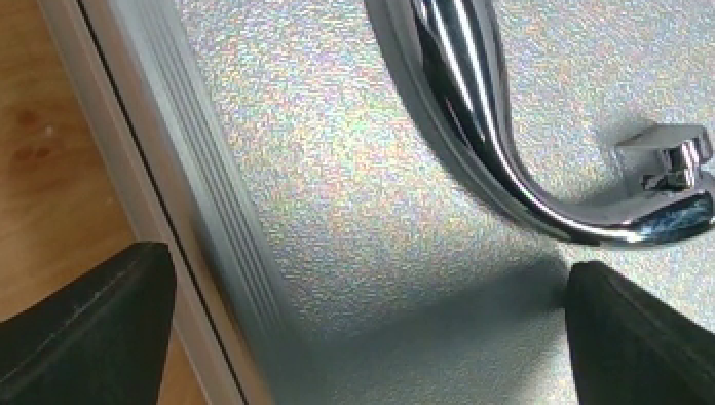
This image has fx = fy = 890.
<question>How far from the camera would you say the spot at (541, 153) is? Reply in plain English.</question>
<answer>The spot at (541, 153) sits about 0.146m away.</answer>
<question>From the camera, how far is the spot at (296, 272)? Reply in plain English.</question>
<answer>I'd say 0.132m.</answer>
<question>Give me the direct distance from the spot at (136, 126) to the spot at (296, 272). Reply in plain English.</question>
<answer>~0.032m</answer>
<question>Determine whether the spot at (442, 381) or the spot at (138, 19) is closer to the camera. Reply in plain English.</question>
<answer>The spot at (138, 19), by the look of it.</answer>
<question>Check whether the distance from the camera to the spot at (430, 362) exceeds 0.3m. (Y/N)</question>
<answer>N.</answer>
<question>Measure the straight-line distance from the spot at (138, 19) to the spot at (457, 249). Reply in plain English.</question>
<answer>The distance is about 0.060m.</answer>
